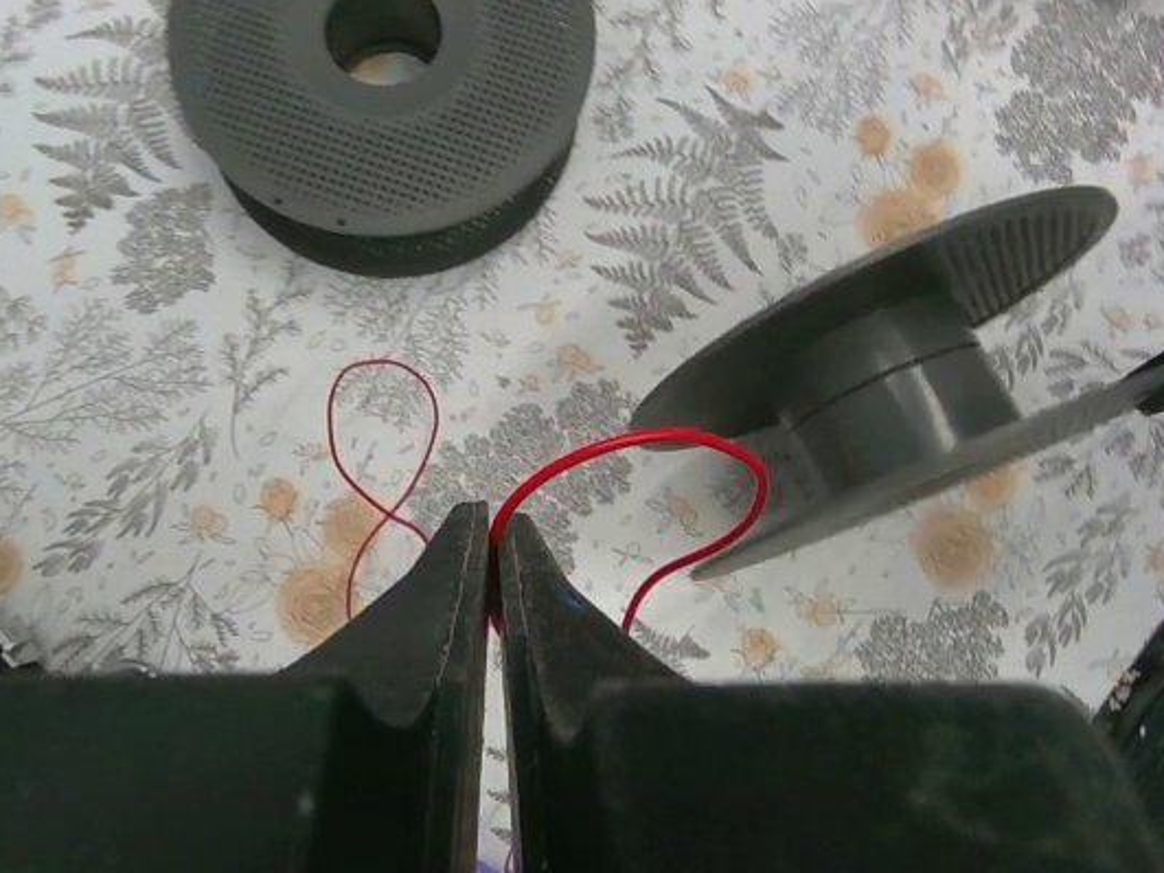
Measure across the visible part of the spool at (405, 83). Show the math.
Real size ≈ 18.9 cm
Opposite edges: (174, 83), (586, 83)
Apparent size = 586 − 174 = 412 px
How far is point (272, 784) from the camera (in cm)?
3.7
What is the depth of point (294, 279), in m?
0.446
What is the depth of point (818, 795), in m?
0.031
